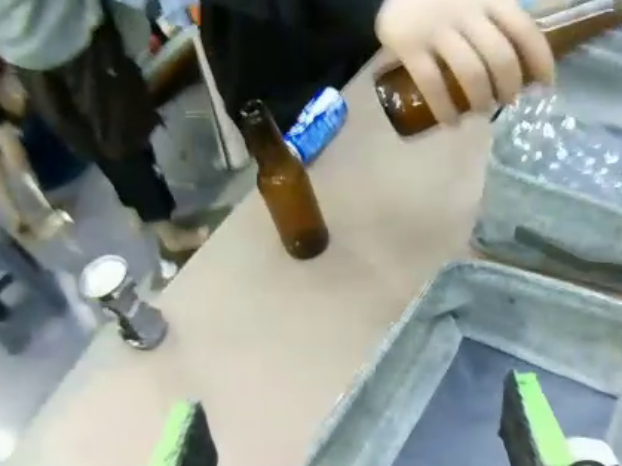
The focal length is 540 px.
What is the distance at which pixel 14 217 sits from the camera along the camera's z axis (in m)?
2.35

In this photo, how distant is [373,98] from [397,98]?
493 millimetres

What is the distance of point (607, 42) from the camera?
635mm

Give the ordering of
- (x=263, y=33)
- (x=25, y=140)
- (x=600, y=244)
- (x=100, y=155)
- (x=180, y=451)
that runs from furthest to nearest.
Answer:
1. (x=25, y=140)
2. (x=100, y=155)
3. (x=263, y=33)
4. (x=600, y=244)
5. (x=180, y=451)

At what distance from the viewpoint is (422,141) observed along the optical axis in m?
0.70

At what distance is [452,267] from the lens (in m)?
0.46

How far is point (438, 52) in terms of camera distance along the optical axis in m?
0.31

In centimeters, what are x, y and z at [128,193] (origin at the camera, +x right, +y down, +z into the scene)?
(-60.3, -13.3, 170.9)

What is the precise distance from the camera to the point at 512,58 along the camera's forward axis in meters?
0.30

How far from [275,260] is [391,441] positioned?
0.27 m

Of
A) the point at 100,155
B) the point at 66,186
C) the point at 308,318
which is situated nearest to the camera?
the point at 308,318

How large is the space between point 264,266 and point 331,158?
195 millimetres

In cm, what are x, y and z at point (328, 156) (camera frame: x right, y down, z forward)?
(2.4, -10.5, 73.1)

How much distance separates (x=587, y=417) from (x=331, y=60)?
698 mm

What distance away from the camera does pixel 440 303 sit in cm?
46.6

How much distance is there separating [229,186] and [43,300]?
2.935 feet

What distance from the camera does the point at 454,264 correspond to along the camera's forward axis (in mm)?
457

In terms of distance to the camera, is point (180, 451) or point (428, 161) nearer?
point (180, 451)

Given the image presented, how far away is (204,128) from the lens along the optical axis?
2572mm

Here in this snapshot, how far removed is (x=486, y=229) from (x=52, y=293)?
73.02 inches

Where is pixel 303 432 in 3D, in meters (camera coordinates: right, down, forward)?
(-0.007, 0.178, 0.458)

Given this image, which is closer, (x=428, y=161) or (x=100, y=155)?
(x=428, y=161)

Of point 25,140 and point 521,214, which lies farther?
point 25,140
